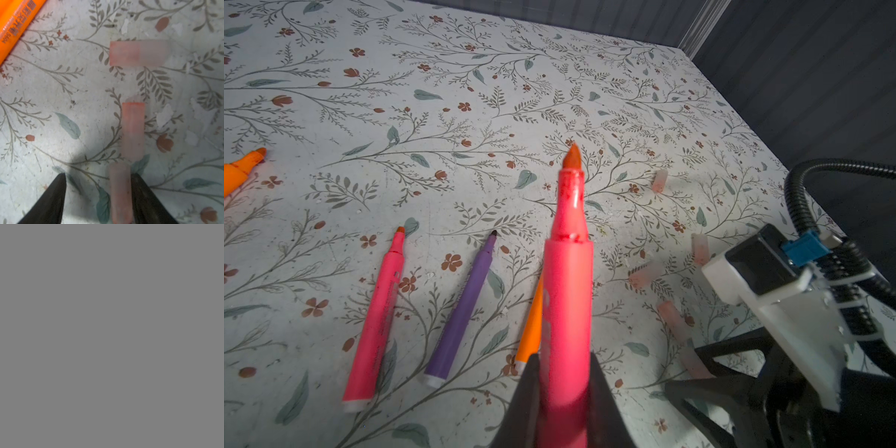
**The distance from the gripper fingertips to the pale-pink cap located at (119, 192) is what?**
Roughly 1.9 cm.

